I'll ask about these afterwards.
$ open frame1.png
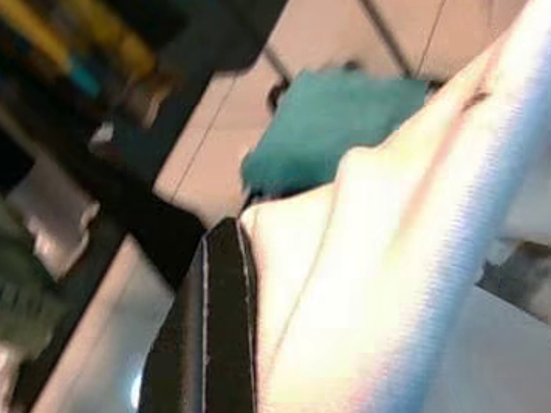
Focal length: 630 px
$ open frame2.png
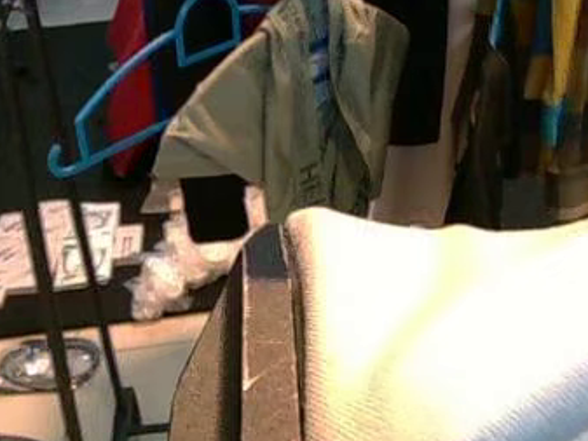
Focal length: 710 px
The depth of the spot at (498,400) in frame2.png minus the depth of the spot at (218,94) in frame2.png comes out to -0.48 meters.
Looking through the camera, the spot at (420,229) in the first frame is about 0.07 meters away.
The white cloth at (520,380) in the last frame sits 0.07 meters from the camera.
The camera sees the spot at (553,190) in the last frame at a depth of 0.79 meters.
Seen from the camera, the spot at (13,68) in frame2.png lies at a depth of 0.57 meters.
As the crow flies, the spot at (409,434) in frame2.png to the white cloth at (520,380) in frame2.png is 0.01 meters.
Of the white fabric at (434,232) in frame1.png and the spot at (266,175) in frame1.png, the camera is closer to the white fabric at (434,232) in frame1.png.
